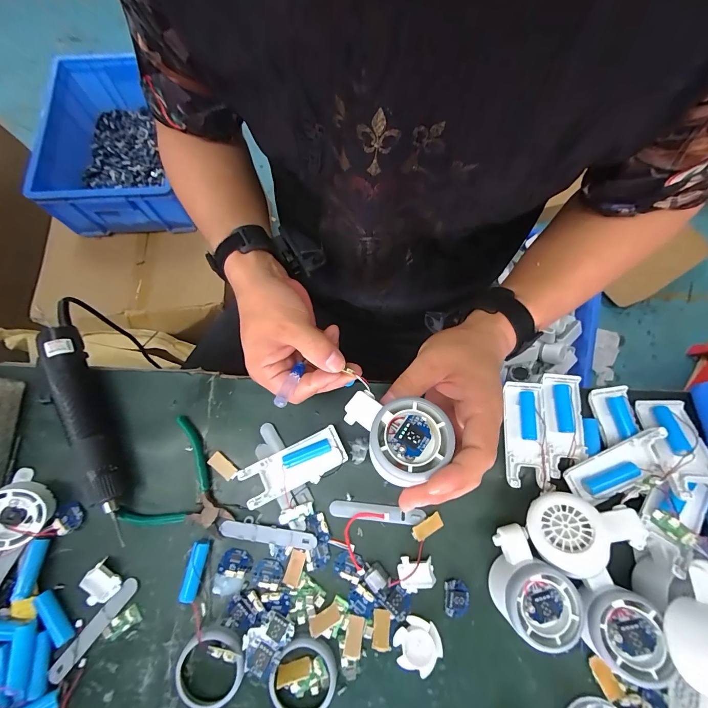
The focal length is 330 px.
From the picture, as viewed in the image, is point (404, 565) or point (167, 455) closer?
point (404, 565)

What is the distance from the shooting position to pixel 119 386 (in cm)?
36.4

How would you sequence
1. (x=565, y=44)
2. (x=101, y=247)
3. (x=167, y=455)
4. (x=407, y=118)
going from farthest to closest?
(x=101, y=247), (x=167, y=455), (x=407, y=118), (x=565, y=44)

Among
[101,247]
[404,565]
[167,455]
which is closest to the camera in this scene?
[404,565]

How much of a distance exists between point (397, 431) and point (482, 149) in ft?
0.655

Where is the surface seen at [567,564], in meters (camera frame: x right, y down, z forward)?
(0.173, 0.171, 0.266)

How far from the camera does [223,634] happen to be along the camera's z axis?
29.5cm

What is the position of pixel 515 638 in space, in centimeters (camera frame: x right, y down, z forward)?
(14.8, 26.0, 30.0)

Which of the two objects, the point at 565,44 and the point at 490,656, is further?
the point at 490,656

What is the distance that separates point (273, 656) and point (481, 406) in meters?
0.281

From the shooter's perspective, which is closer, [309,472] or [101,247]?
[309,472]

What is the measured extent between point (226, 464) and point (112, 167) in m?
0.870

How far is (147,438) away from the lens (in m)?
0.351

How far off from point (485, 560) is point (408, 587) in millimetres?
78

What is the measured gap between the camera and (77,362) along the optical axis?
0.346m

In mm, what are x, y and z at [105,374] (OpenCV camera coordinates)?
(-280, 23, 368)

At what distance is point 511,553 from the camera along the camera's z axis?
0.292 meters

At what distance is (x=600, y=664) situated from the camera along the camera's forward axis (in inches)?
11.24

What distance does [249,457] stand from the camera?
13.51 inches

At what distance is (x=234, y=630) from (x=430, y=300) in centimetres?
39.7

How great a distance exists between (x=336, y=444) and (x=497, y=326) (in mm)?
190

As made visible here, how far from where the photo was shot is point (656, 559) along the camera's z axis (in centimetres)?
29.1

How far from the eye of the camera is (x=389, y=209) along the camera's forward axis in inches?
10.87
